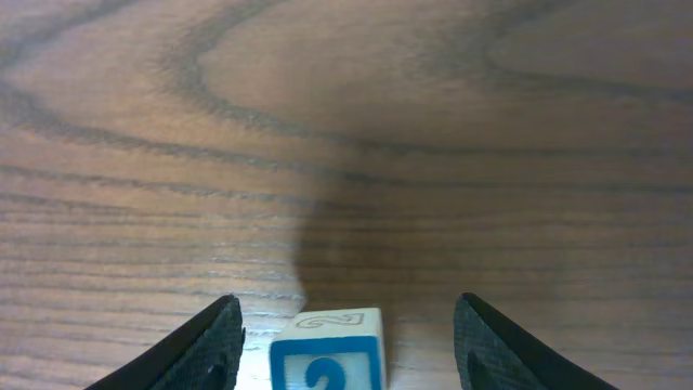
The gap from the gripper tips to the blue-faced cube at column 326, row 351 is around 1cm.
